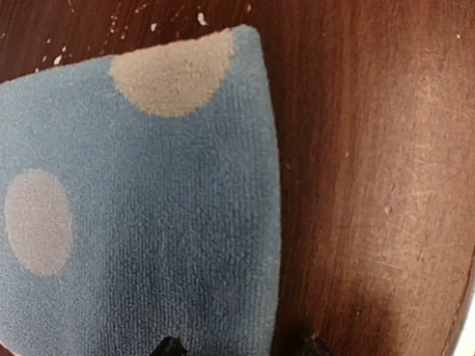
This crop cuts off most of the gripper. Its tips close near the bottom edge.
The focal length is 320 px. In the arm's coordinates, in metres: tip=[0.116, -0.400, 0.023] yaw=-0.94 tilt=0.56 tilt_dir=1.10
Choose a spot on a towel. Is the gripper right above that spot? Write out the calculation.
Towel: pixel (99, 193)
Where the gripper would land: (241, 353)
Error right in the picture ≈ -0.053 m
Error up in the picture ≈ 0.051 m
Picture right, in the arm's axes = (cos(yaw), sin(yaw)) = (cos(-0.94), sin(-0.94)) = (0.590, -0.808)
Picture up, in the arm's axes = (-sin(yaw), cos(yaw)) = (0.808, 0.590)
Move = error right × picture right + error up × picture up = -0.053 × (0.590, -0.808) + 0.051 × (0.808, 0.590) = (0.010, 0.073) m
Target = tip + move = (0.116, -0.400) + (0.010, 0.073) = (0.126, -0.327) m
Distance to move = √(0.010² + 0.073²) = 0.074 m
Lined up (within 0.02 m)? 0.074 ≥ 0.02, so no
